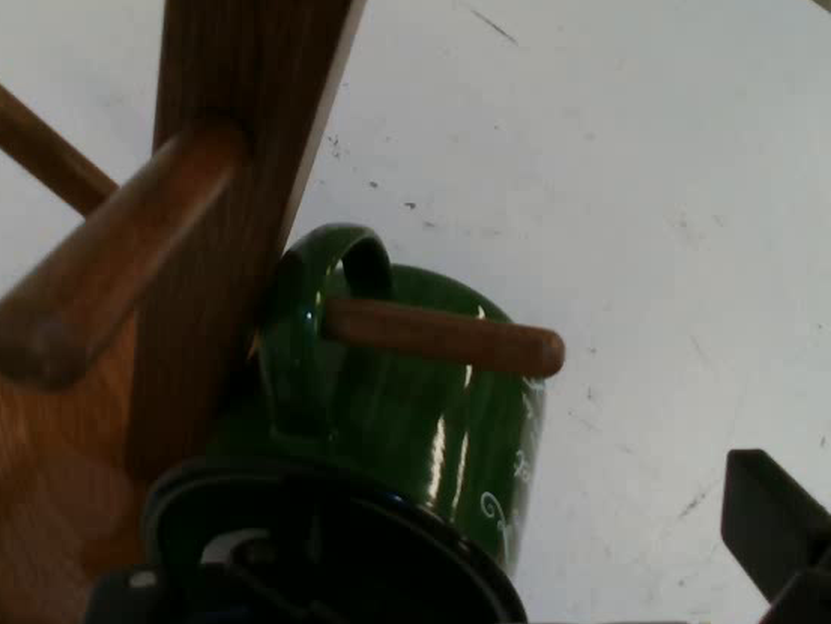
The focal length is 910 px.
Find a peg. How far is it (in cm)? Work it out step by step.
Location: (444, 337)
Opposite edges: (327, 316), (564, 358)
Size in pixels = √((564 − 327)² + (358 − 316)²) = 241 px
True size ≈ 4.5 cm
Depth = focal length × true size / size in pixels = 910 × 4.5 / 241 = 17.0 cm
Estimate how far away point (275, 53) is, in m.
0.116
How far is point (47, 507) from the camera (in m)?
0.286
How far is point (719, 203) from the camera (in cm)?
43.2
